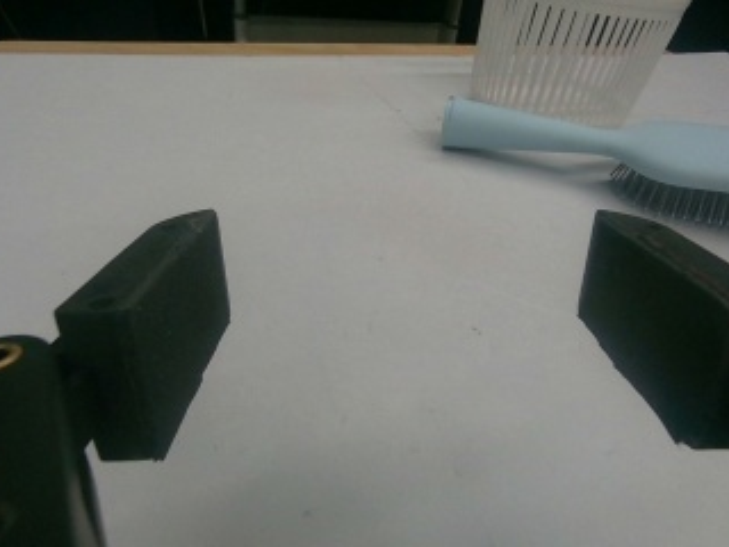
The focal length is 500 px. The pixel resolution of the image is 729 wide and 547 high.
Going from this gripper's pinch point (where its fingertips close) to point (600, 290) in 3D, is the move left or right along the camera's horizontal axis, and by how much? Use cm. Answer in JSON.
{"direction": "right", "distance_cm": 4.0}

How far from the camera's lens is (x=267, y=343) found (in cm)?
17.9

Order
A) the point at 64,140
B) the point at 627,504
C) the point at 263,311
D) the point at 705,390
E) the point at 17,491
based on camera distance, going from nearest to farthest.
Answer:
the point at 17,491 < the point at 705,390 < the point at 627,504 < the point at 263,311 < the point at 64,140

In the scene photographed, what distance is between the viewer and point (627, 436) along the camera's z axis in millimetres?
166

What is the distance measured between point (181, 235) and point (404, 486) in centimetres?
9.8

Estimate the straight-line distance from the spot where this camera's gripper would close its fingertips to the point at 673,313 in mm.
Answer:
52

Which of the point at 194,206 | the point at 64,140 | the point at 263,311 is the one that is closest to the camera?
the point at 263,311

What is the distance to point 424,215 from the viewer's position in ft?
0.84

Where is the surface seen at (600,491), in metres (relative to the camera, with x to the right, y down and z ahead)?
(0.073, 0.067, 0.149)

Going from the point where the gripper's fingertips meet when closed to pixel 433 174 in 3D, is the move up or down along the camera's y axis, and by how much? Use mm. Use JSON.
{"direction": "up", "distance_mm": 54}

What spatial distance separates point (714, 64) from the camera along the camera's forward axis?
0.60m

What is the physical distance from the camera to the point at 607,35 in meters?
0.30

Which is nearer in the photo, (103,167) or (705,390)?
(705,390)

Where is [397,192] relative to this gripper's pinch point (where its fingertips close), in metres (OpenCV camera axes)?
(0.010, -0.040, 0.163)

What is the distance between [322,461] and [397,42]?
1.87m

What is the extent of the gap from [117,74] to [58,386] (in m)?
0.35

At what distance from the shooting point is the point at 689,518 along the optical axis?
0.15 metres

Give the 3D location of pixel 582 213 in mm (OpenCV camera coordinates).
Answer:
(125, -35, 279)

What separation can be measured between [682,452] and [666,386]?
0.11 meters

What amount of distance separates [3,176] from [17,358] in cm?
22.0

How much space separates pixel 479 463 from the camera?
0.15 m

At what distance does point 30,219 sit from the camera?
0.22m

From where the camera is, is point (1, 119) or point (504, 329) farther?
point (1, 119)

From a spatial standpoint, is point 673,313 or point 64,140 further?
point 64,140

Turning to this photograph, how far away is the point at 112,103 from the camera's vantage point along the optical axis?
1.028ft

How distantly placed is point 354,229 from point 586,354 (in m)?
0.12

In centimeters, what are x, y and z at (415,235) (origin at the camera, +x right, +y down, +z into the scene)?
(2.5, -1.8, 24.1)
